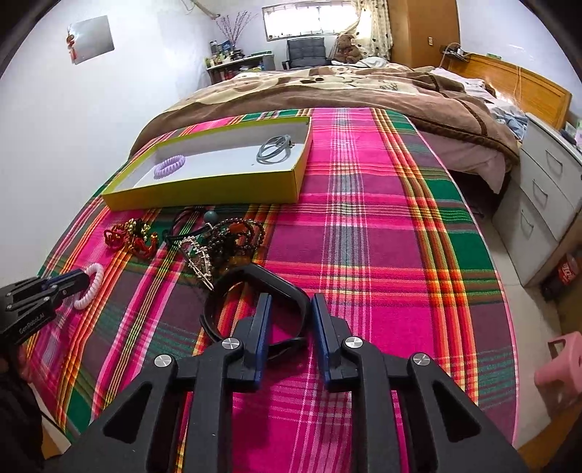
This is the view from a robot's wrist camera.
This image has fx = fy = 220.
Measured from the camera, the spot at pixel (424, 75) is 832 millimetres away.
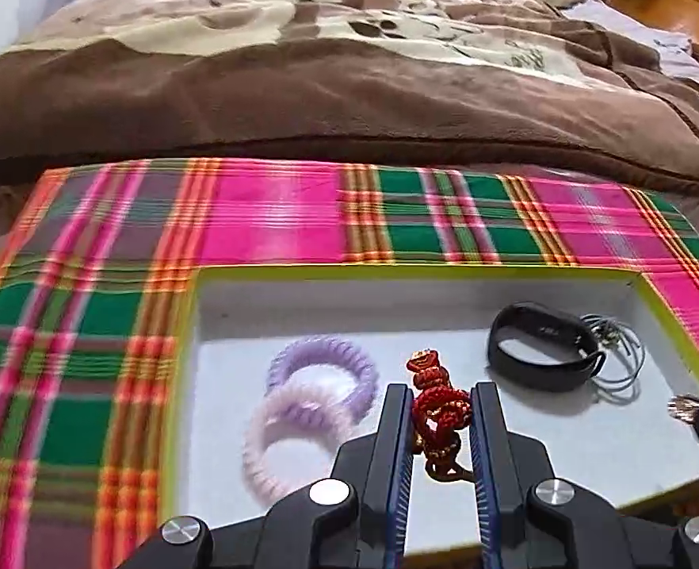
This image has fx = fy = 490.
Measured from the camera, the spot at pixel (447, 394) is 124 millimetres away.
